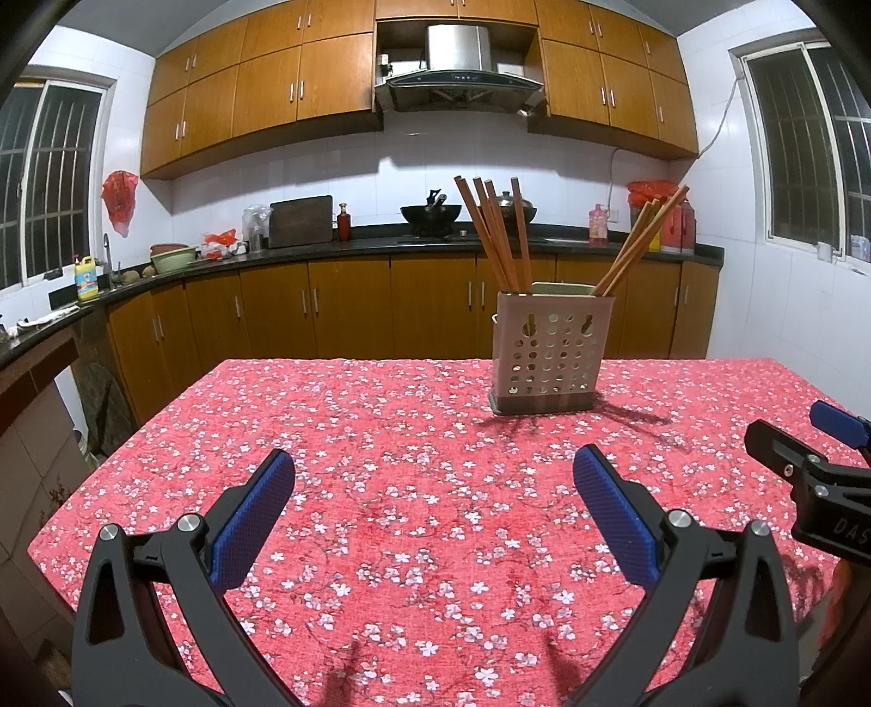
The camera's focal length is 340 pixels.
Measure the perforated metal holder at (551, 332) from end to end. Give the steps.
Physical size ≈ 15.7 cm
Endpoints: (547, 413), (554, 282)
Apparent size = √((554 - 547)² + (413 - 282)²) = 131 px
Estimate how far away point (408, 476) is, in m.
0.287
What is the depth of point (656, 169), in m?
1.750
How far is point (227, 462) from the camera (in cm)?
28.6
